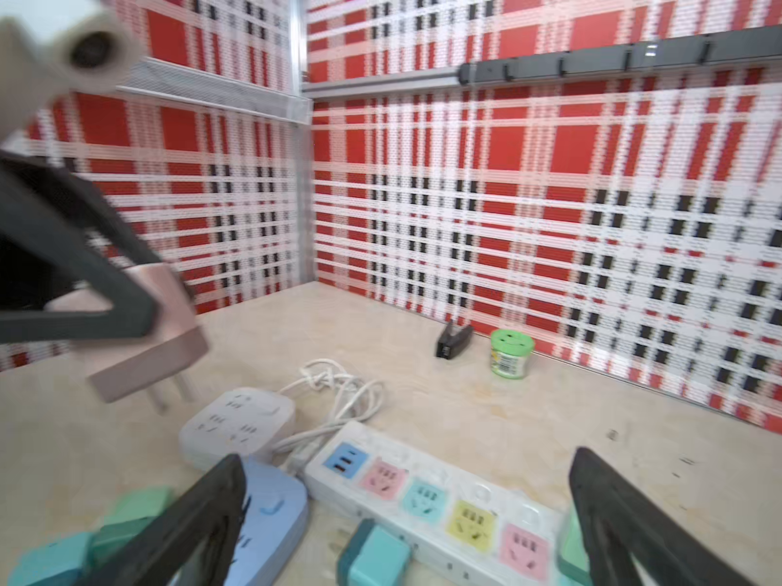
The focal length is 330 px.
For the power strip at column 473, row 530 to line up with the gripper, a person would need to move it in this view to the left.
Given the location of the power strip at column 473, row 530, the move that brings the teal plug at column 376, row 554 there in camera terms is 3 inches right, 0 inches up and 1 inch forward.
